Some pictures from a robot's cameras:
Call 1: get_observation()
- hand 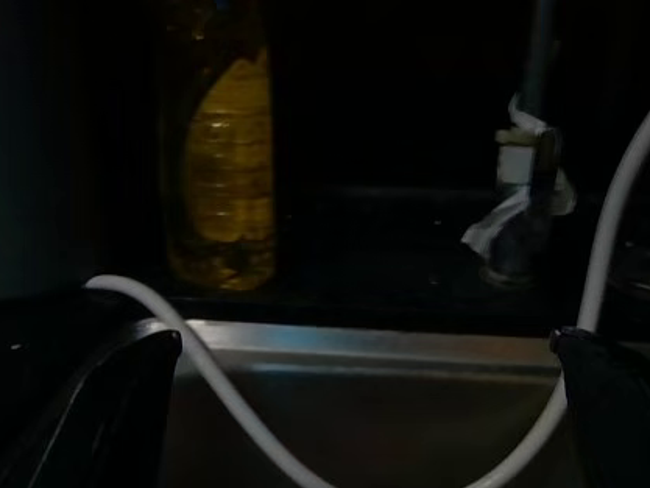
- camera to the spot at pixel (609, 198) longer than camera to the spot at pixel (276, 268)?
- no
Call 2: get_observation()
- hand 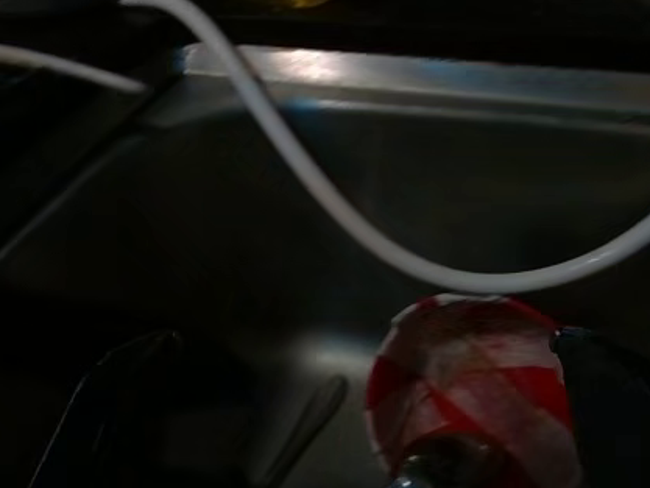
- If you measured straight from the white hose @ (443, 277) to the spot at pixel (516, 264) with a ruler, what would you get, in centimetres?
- 5.2 cm
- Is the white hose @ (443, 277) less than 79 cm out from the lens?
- yes
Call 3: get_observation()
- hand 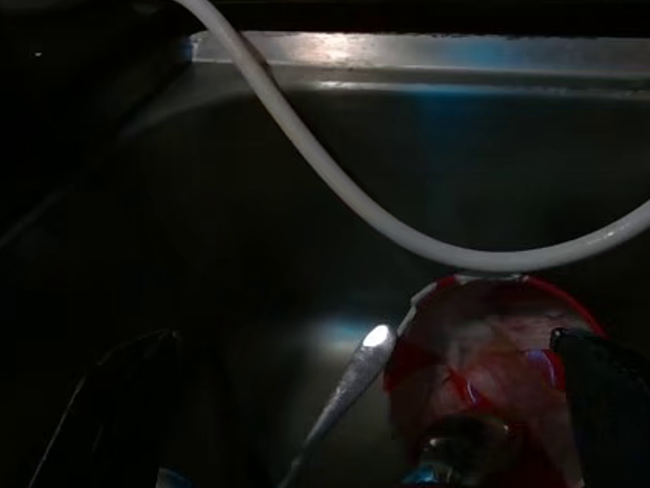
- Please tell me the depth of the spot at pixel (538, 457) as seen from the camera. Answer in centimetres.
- 34.7 cm
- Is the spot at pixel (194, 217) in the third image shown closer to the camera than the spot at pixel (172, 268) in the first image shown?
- yes
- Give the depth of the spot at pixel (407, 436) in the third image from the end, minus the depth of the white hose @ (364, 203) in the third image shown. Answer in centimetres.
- 8.7 cm
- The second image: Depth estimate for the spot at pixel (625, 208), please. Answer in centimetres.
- 31.0 cm
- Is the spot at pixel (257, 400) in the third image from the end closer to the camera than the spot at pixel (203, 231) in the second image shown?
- no
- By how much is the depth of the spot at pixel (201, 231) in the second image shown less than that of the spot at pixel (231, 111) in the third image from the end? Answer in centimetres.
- 6.2 cm
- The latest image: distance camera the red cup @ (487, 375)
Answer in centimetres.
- 37.7 cm
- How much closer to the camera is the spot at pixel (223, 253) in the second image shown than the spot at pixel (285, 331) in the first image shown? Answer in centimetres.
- 5.7 cm
